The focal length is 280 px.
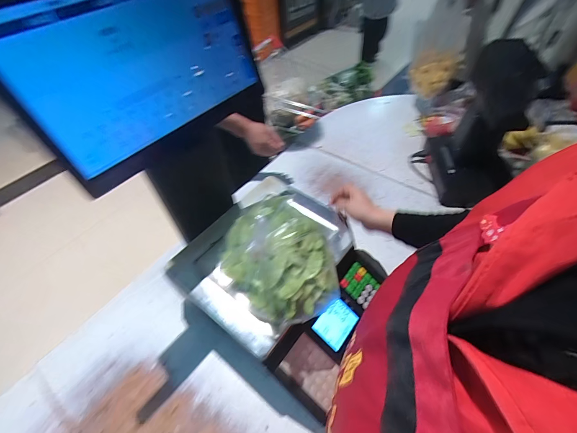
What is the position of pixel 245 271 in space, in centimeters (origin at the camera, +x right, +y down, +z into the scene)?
(-8.0, 10.3, 53.0)

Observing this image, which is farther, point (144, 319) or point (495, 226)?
point (144, 319)

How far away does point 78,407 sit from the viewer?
0.578 meters

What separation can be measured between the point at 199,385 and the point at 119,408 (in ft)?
0.520

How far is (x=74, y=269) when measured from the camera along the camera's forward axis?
166.4cm

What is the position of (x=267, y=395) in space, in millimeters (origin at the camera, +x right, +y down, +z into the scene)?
(-43, 366, 580)

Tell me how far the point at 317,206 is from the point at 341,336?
297 millimetres

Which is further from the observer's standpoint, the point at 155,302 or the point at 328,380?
the point at 155,302

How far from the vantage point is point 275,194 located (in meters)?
0.714

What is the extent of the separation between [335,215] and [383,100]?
0.762m

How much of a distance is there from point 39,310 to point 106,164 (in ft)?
5.522

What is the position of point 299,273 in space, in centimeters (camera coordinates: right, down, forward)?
(2.0, 10.0, 50.3)

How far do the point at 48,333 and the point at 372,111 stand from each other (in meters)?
2.010

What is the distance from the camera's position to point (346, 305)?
23.24 inches

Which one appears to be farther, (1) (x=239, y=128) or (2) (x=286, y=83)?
(2) (x=286, y=83)

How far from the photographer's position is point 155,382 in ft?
1.956

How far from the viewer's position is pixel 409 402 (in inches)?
8.59

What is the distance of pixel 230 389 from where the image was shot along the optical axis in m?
0.585

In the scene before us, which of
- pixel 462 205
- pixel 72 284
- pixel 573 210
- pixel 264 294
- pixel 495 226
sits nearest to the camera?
pixel 573 210

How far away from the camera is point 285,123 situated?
4.763 ft

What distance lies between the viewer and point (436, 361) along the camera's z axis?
209mm

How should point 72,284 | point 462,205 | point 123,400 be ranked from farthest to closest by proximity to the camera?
1. point 72,284
2. point 462,205
3. point 123,400

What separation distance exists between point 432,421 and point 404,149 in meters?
0.930
